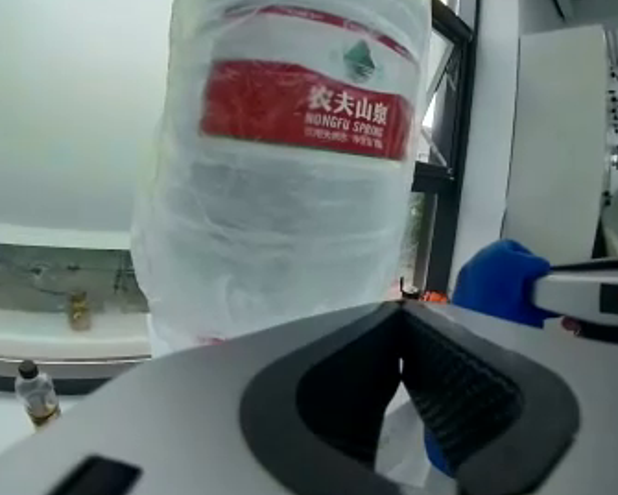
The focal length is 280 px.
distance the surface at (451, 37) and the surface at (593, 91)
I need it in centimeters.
78.7 centimeters

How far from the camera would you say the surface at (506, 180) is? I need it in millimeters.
1022 millimeters

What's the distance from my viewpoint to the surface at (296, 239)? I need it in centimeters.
20.4 centimeters

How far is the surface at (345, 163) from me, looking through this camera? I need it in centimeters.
19.3 centimeters

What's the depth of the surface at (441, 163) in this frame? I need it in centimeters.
126.1 centimeters

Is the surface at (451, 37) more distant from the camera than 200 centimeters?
No

